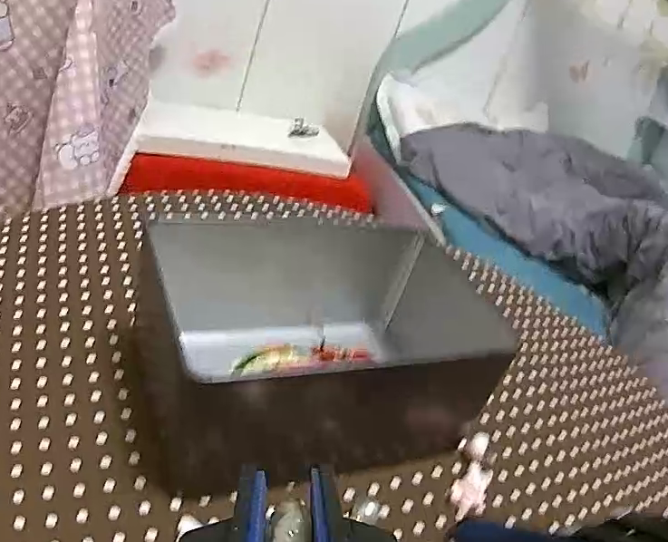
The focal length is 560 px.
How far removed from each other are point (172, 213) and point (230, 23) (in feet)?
4.160

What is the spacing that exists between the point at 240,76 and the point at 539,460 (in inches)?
57.73

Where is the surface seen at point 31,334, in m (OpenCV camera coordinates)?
(-0.138, 0.026, 0.231)

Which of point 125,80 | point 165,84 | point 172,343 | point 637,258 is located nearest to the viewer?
point 172,343

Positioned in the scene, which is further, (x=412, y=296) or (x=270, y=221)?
(x=412, y=296)

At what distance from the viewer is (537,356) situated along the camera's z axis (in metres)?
0.345

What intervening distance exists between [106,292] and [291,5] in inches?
54.90

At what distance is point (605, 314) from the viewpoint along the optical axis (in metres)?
1.087

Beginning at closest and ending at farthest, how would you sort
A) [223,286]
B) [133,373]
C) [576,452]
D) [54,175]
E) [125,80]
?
[133,373] → [223,286] → [576,452] → [54,175] → [125,80]

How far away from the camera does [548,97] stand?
5.791 feet

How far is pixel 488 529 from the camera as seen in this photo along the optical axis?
0.193 meters

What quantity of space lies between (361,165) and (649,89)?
1.195 m

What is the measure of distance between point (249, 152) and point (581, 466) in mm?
1201

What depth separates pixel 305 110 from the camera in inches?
64.24

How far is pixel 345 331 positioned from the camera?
0.299 metres

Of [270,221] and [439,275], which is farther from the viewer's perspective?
[439,275]

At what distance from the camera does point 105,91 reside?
1.038 m

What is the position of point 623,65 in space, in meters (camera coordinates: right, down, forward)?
(1.041, -0.763, 1.743)

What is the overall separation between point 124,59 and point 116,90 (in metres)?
0.076

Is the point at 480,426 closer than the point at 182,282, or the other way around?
the point at 182,282

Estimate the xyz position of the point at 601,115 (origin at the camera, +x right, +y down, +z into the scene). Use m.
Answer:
(0.973, -0.587, 1.839)

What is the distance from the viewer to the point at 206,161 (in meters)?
1.307

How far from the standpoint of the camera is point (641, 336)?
2.777 ft
